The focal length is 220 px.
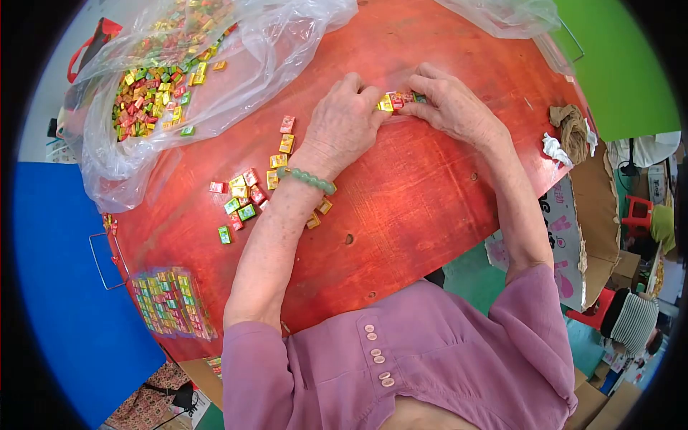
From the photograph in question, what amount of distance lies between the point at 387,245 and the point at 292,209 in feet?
0.473

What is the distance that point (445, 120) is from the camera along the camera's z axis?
8.77 inches

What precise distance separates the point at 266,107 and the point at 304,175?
167 millimetres

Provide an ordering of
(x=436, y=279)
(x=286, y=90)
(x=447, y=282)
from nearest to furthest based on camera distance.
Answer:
(x=286, y=90) → (x=436, y=279) → (x=447, y=282)

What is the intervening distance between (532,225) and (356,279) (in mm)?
254

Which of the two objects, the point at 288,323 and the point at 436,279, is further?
the point at 436,279

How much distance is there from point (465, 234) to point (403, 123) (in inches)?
7.22

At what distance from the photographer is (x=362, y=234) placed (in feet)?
0.977

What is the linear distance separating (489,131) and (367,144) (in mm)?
141

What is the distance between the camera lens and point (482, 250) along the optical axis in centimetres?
94.2

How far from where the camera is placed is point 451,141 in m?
0.288

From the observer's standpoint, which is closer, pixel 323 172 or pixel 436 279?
pixel 323 172

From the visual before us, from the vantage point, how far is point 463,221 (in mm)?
296

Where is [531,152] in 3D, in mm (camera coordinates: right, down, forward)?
(308, -105, 283)

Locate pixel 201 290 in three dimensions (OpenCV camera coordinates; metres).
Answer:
(-0.269, 0.138, 0.305)

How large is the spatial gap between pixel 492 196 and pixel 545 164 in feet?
0.498

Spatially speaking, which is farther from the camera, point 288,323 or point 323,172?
point 288,323

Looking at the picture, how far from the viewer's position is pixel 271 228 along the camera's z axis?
21.6 cm

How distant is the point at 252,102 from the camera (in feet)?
0.910

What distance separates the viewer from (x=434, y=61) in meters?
0.275

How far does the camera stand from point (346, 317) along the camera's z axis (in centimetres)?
29.0

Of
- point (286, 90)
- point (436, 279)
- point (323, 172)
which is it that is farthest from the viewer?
point (436, 279)

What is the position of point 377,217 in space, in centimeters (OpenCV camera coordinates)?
(3.2, 0.6, 29.6)
